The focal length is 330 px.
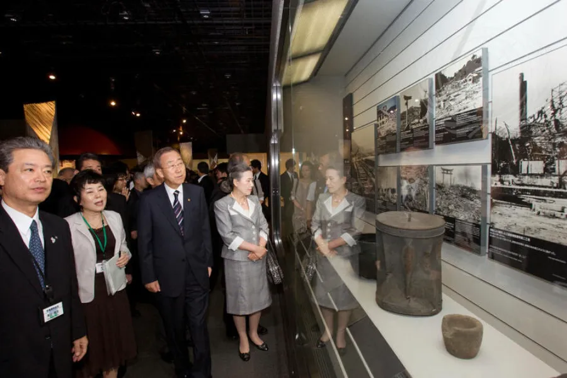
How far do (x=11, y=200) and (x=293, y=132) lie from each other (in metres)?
1.96

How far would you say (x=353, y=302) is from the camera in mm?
1358

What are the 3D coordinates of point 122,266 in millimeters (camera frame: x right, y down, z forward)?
(-1151, 554, 2359)

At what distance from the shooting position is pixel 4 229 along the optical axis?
1457 millimetres

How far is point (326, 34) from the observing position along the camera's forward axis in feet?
5.12

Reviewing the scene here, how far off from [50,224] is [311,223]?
1.38m

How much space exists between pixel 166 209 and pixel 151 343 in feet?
5.37

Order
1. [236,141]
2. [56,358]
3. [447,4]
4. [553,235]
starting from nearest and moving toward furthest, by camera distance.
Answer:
[553,235]
[447,4]
[56,358]
[236,141]

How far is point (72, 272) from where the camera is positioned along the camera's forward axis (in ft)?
5.88

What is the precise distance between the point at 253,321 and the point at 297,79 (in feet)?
7.07

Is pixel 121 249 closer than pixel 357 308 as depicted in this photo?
No

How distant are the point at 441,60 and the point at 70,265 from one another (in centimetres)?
195

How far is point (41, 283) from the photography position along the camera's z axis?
1.57 metres

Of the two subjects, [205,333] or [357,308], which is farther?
[205,333]

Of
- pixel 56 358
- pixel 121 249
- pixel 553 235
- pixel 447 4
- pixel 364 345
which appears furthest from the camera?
pixel 121 249

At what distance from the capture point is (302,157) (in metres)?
2.23

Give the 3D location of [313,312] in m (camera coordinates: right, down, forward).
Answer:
(0.19, 0.76, 2.05)

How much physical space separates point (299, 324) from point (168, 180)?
1.49m

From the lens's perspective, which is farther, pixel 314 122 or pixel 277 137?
pixel 277 137

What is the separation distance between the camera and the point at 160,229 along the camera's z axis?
2.41m

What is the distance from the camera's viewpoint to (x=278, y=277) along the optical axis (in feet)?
10.2

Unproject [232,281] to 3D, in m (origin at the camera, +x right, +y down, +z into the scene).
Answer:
(-0.44, 0.80, 2.87)

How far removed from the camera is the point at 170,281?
2.41 m
